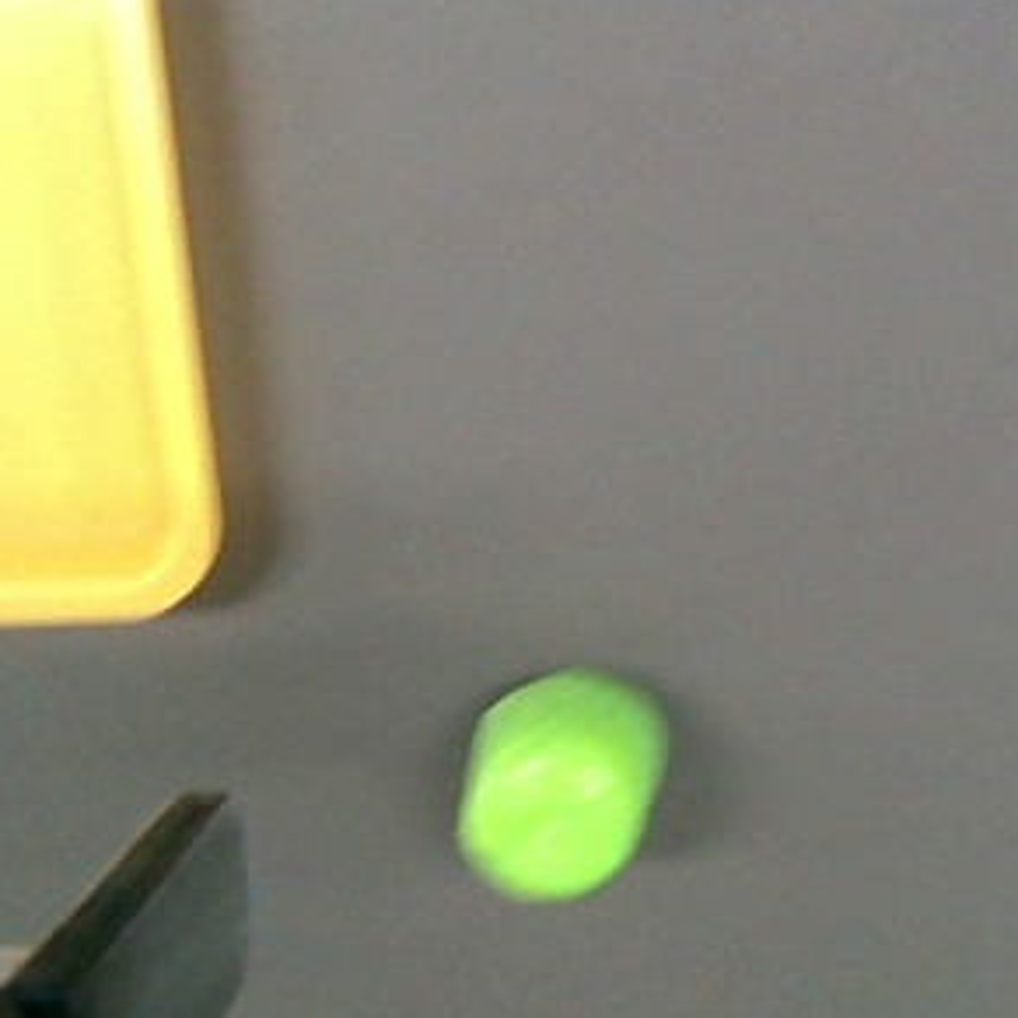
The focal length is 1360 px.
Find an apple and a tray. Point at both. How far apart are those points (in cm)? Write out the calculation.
Apple: pixel (561, 781), depth ≈ 47.5 cm
Tray: pixel (176, 533), depth ≈ 49.9 cm
Offset in the image plane ≈ 16.8 cm
Depth offset = 49.9 − 47.5 = 2.4 cm
Straight-line distance = √(offset in the image plane² + depth offset²) = √(16.8² + 2.4²) = 17.0 cm
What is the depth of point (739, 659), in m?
0.531
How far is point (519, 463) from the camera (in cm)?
51.6
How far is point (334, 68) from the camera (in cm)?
48.8
